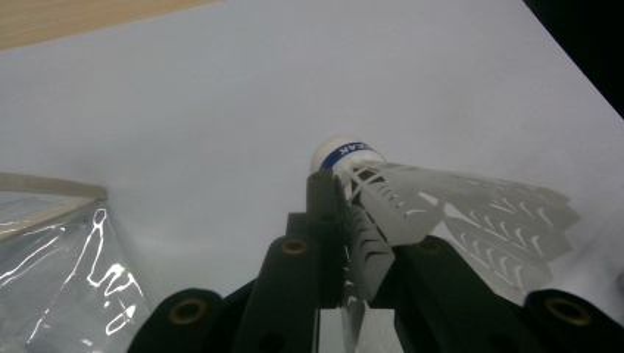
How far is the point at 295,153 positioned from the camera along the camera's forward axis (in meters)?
0.296

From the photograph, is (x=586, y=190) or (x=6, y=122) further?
(x=586, y=190)

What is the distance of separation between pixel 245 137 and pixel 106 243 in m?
0.136

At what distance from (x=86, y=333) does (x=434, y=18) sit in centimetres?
46.9

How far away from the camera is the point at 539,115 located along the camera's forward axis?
38.7cm

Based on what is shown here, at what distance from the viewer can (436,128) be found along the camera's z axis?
0.344 meters

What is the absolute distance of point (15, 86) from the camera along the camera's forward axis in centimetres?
25.6

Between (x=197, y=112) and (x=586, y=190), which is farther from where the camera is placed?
(x=586, y=190)

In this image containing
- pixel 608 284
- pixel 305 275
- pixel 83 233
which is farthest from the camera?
pixel 608 284

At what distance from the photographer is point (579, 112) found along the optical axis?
1.324ft

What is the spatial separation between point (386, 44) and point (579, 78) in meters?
0.280

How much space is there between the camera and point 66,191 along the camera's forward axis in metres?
0.211

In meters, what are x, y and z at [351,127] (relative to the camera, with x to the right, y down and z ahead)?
(0.038, -0.049, 0.319)

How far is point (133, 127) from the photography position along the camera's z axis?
26.8 cm

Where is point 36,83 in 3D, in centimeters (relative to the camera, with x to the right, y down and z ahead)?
(-22.7, -7.7, 26.1)

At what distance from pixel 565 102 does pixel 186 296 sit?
1.649ft

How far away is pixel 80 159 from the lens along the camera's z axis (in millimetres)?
251

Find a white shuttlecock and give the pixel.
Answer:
(411,214)
